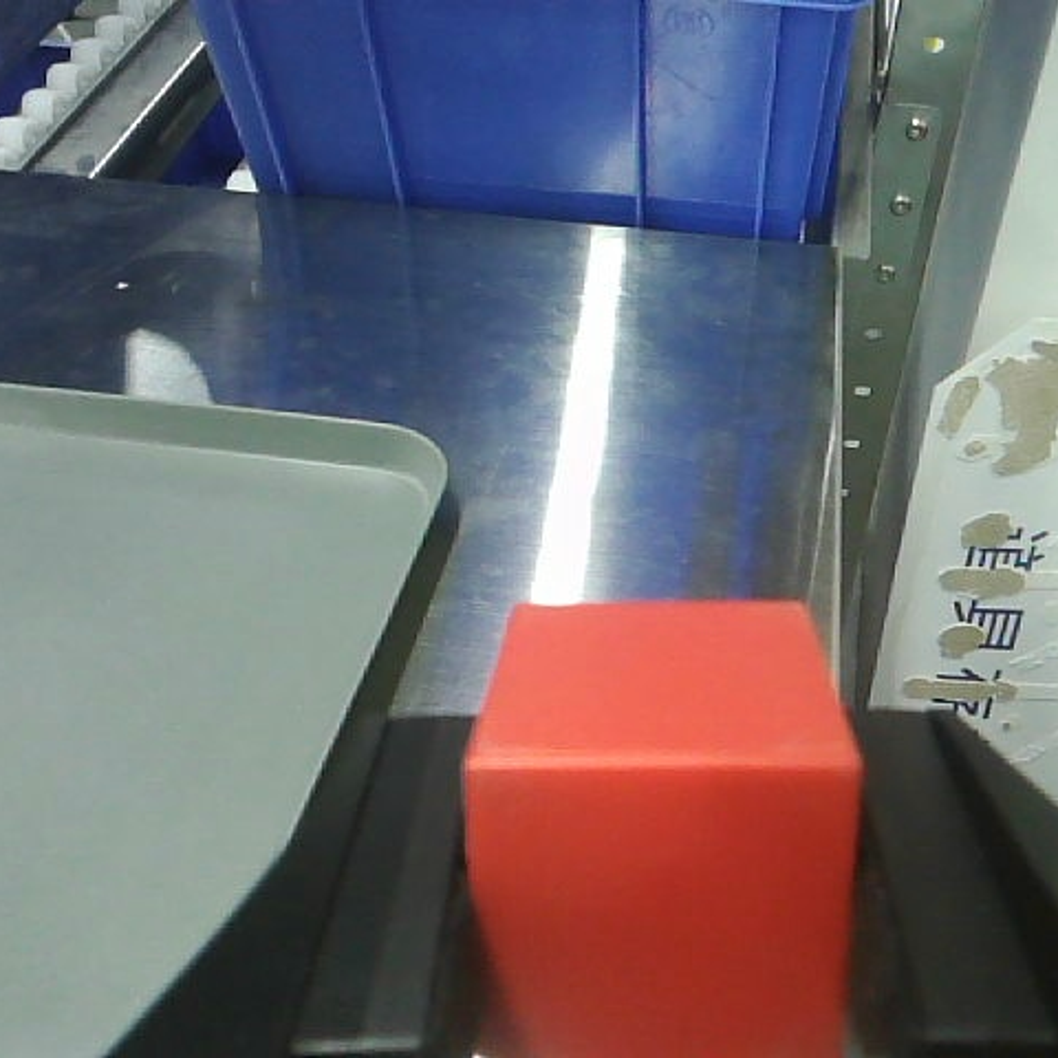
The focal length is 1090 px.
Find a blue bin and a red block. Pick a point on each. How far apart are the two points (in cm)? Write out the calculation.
Blue bin: at (684, 115), depth ≈ 54.9 cm
Red block: at (664, 770), depth ≈ 8.7 cm
Gap in the image plane ≈ 21.1 cm
Depth gap = 54.9 - 8.7 = 46.2 cm
Distance = √(gap in the image plane² + depth gap²) = √(21.1² + 46.2²) = 50.8 cm
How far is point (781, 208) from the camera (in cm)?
58.1
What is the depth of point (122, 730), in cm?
32.7
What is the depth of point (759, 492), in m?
0.421
